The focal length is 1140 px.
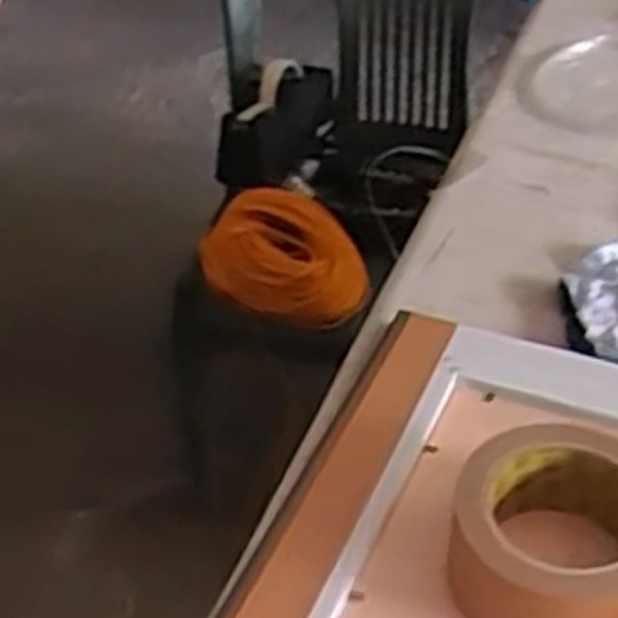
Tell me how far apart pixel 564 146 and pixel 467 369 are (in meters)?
0.304

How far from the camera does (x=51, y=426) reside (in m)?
1.890

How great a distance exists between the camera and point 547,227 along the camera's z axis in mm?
822

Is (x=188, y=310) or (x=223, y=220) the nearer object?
(x=223, y=220)

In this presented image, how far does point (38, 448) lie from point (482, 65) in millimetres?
1411

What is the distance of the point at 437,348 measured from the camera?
2.268 feet

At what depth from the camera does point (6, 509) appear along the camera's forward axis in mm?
1812

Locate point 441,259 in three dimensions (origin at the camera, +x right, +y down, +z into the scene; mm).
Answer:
(92, -33, 797)

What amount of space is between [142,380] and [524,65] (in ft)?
3.241

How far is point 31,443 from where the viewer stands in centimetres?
188.1

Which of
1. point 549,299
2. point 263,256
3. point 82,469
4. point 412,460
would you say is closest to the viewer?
point 412,460

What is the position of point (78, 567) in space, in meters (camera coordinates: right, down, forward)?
(-0.322, 0.361, 1.557)

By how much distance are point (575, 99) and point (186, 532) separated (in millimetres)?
872

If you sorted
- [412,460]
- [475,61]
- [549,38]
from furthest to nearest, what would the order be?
[475,61] > [549,38] > [412,460]

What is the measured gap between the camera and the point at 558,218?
0.834 m

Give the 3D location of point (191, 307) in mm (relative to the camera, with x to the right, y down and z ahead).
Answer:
(-155, -2, 1504)

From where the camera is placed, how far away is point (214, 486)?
1.574 m

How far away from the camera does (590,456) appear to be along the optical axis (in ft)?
1.891

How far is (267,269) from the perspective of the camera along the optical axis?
132.3cm

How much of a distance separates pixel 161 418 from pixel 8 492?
0.337 meters

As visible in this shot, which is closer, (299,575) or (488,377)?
(299,575)

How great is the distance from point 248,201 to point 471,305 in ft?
2.166

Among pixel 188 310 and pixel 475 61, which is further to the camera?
pixel 475 61
